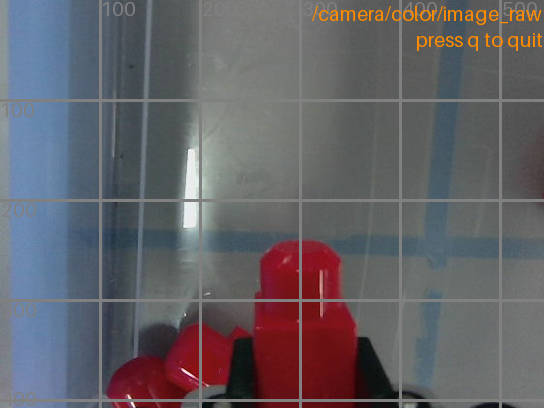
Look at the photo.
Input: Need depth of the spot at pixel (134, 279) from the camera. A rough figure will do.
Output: 0.21 metres
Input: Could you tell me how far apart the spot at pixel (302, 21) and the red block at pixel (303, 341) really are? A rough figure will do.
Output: 0.13 metres
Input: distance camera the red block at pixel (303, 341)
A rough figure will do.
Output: 0.13 metres
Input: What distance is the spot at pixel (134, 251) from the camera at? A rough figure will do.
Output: 0.21 metres
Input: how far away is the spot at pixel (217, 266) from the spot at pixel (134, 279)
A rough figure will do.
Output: 0.04 metres
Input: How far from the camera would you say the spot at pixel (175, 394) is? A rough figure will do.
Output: 0.19 metres
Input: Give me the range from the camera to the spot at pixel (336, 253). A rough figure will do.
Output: 0.21 metres
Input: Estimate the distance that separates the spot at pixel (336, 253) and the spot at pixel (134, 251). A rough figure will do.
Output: 0.09 metres
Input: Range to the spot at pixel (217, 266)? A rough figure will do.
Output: 0.21 metres
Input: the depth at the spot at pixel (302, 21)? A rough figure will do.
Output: 0.19 metres
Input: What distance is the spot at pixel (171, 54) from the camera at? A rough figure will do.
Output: 0.19 metres
